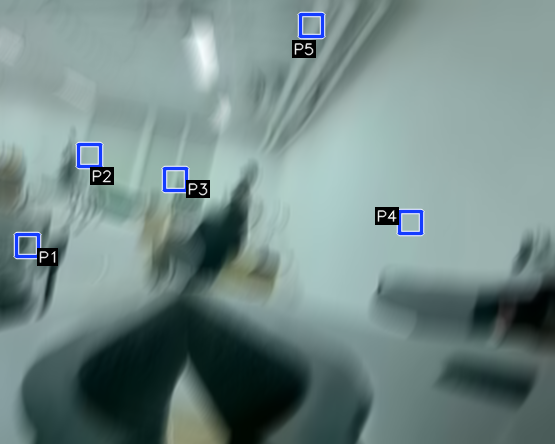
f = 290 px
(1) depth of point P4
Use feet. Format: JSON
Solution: {"value_ft": 4.8}
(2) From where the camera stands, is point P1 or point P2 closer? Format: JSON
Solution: {"value": "point P1"}
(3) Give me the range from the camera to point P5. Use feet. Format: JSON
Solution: {"value_ft": 5.5}
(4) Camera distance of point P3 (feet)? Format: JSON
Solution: {"value_ft": 15.6}
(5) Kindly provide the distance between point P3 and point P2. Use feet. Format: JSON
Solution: {"value_ft": 5.3}
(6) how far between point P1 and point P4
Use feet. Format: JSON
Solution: {"value_ft": 5.0}
